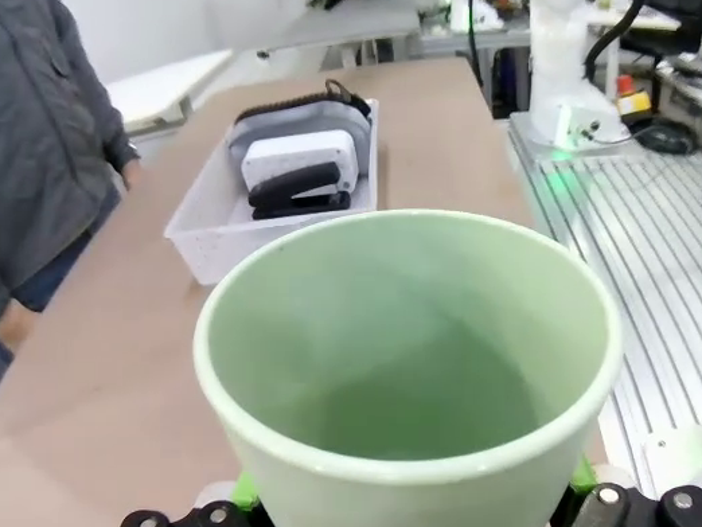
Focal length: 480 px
the worktop at [108, 371] farther than the pale green cup at [409, 383] by	29 centimetres
camera-to-spot at pixel [266, 338] distance	11 centimetres
deeper object, the spot at pixel [168, 289] vs the spot at pixel [47, 389]	the spot at pixel [168, 289]
camera depth of the spot at pixel [576, 199]	76 centimetres
the spot at pixel [158, 14] compared to the spot at pixel [61, 58], nearer	the spot at pixel [61, 58]
range to the spot at pixel [0, 215]	53 centimetres
dist the worktop at [108, 371] to the pale green cup at [409, 383]	39 centimetres
